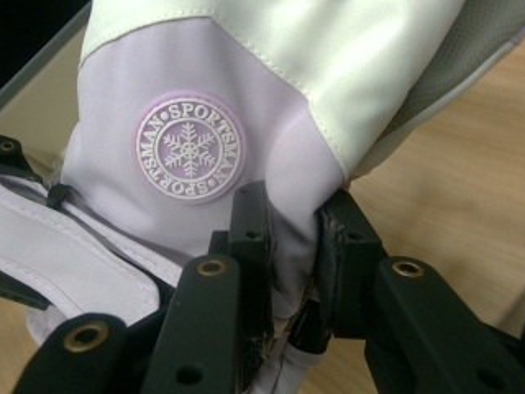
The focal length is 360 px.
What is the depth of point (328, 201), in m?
0.094
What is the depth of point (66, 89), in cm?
39.2
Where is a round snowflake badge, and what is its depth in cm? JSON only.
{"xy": [187, 148], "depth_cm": 9.1}
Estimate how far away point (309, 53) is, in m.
0.082
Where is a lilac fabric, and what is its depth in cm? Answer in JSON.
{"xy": [292, 238], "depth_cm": 9.5}
